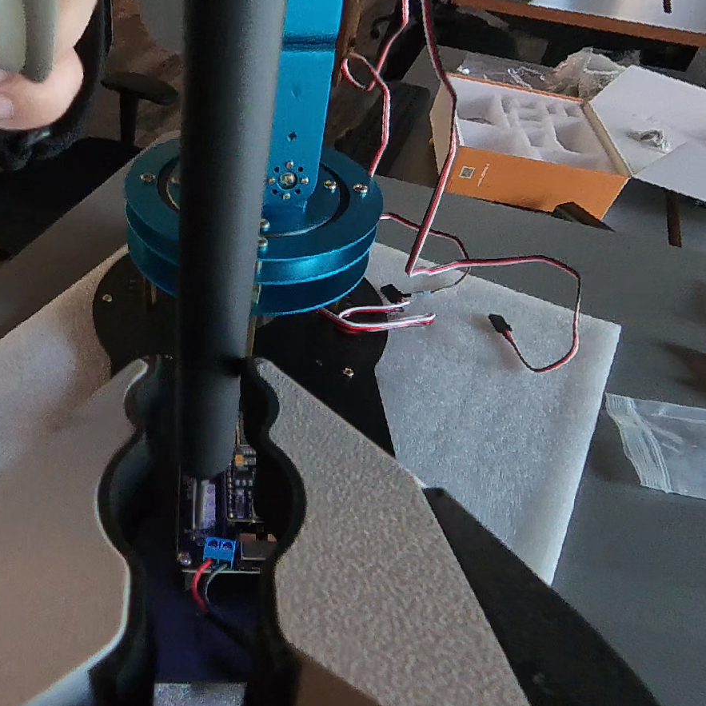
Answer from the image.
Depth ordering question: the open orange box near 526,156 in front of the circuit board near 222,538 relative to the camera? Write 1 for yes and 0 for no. 0
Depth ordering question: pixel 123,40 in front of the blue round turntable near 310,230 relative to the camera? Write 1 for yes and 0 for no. 0
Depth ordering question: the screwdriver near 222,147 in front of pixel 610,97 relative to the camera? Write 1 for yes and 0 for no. 1
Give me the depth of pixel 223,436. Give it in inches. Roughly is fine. 6 in
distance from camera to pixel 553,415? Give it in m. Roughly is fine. 0.34 m
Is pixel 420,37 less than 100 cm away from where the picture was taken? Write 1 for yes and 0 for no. 0
